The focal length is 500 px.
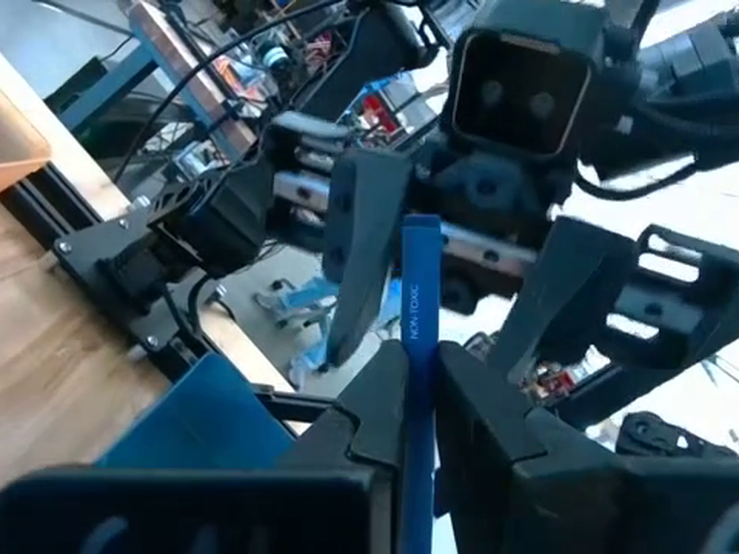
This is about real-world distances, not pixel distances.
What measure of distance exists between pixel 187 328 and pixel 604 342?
406 millimetres

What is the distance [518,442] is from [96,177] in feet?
2.122

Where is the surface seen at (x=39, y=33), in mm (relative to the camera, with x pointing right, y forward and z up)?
(-1520, 2312, 1124)

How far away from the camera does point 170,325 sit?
0.490 meters

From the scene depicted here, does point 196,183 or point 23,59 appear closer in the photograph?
point 196,183

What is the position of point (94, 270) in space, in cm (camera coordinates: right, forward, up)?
(-25.0, 45.6, 0.6)

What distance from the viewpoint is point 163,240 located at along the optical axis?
464 millimetres

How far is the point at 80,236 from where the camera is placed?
465 mm

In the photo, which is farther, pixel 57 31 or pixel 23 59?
pixel 57 31

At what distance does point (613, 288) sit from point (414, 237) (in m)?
0.126

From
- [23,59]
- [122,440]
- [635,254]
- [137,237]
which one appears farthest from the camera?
[23,59]

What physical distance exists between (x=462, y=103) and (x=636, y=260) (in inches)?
3.51

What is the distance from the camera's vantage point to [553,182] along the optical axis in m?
0.202

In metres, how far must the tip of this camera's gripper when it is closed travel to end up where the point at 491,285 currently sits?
0.105

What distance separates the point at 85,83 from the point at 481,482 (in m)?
1.989

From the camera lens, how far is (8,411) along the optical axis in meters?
0.323

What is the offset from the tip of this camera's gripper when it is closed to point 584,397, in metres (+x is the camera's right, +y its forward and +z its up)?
(0.194, 0.362, -0.096)

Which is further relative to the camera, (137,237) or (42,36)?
(42,36)

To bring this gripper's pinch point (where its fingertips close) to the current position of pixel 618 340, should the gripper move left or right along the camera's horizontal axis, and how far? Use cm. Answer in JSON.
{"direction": "right", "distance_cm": 8.7}

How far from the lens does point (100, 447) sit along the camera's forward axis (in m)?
0.367

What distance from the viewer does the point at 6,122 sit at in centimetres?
44.2

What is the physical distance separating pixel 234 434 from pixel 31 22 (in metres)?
2.709

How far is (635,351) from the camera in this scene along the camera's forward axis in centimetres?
19.5

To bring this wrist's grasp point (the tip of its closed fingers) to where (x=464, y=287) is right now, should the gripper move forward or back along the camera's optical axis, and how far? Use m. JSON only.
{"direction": "forward", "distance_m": 0.100}

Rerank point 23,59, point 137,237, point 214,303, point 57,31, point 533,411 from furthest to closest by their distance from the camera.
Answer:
point 57,31 > point 23,59 > point 214,303 > point 137,237 > point 533,411

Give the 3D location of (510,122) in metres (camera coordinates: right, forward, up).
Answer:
(0.055, 0.192, 0.060)

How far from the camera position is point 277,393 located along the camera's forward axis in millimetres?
487
